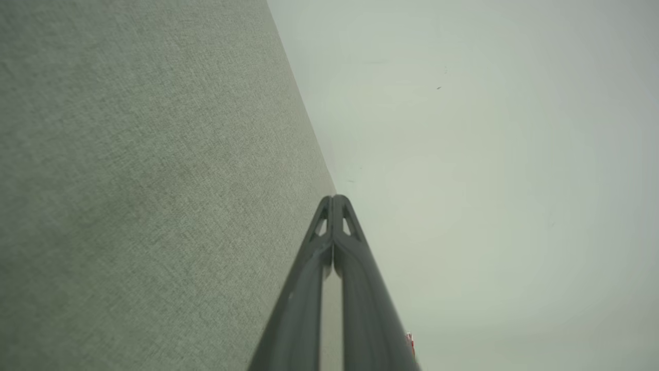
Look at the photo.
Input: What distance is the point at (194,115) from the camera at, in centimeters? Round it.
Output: ~20 cm
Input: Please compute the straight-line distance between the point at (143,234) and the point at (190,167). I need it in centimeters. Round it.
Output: ~6 cm
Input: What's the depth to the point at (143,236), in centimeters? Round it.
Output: ~14 cm
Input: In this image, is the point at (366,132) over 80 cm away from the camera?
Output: no
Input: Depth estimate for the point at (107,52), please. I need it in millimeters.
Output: ~138 mm
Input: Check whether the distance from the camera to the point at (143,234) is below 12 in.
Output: yes
